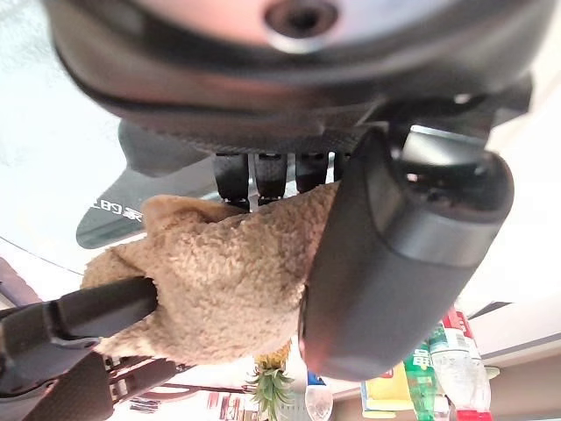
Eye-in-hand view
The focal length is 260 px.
[INFO] the spot at [70, 166] vs the spot at [535, 156] nearer: spot at [535, 156]
[INFO] the spot at [172, 210] vs the spot at [365, 104] depth delta (m): 0.053
[INFO] point-to-point distance the spot at [173, 346]–the spot at [535, 156] (m): 0.378
[INFO] nearest to cam (the spot at [479, 226]|the spot at [315, 360]): spot at [479, 226]
[INFO] distance between the spot at [315, 360] and the spot at [70, 166] (m): 0.390
[INFO] real distance the spot at [479, 226] to the spot at [172, 210] (m): 0.107
